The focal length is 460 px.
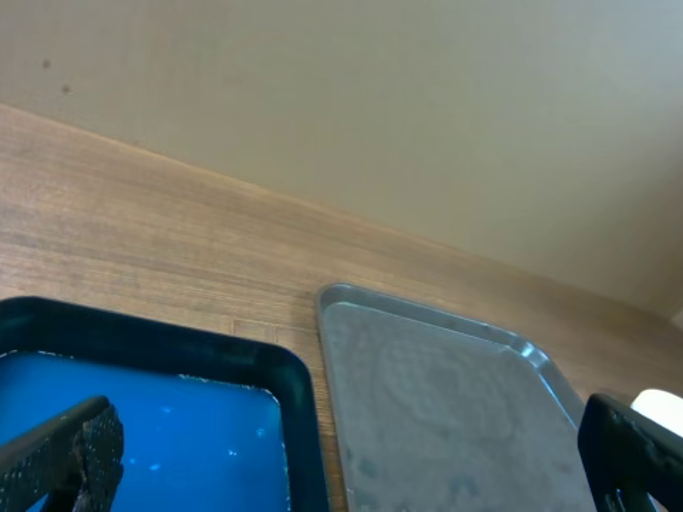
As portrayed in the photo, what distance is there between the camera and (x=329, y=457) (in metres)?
0.305

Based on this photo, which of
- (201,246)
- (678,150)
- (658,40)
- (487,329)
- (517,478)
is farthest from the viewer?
(678,150)

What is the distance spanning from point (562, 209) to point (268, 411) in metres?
0.625

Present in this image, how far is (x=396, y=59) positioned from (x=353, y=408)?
0.414 metres

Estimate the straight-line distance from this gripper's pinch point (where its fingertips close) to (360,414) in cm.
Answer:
26.8

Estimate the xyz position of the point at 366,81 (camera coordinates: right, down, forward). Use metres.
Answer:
(0.031, -0.214, 0.566)

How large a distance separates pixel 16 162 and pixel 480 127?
1.771 ft

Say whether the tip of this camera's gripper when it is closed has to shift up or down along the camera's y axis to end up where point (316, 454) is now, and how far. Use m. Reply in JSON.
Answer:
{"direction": "down", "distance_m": 0.079}

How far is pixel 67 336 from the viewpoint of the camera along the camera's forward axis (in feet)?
0.910

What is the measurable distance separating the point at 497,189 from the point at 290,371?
50.5 cm

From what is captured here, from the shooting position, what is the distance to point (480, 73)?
588mm

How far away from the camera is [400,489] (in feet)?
1.005

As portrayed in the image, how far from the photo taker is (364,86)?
1.868 feet

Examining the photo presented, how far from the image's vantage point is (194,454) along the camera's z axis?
0.264 m

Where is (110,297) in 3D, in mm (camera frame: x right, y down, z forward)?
(-170, 31, 342)

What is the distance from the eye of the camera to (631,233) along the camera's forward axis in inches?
31.80

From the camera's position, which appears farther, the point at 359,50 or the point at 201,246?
the point at 359,50

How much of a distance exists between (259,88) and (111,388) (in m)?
0.389

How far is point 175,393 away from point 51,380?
0.069 m

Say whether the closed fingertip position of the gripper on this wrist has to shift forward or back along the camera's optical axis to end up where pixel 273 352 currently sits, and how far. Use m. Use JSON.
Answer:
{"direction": "forward", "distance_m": 0.214}

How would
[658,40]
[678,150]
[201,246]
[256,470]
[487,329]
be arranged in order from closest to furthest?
[256,470]
[201,246]
[487,329]
[658,40]
[678,150]

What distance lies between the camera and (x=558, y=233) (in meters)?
0.774

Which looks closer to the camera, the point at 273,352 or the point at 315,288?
the point at 273,352

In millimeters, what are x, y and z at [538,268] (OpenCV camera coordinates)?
(350, 21, 812)

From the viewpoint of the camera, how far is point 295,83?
55.2 cm

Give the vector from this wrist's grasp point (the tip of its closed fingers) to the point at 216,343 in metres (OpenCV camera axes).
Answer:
(-0.081, 0.022, 0.203)

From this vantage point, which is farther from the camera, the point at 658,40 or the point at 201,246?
the point at 658,40
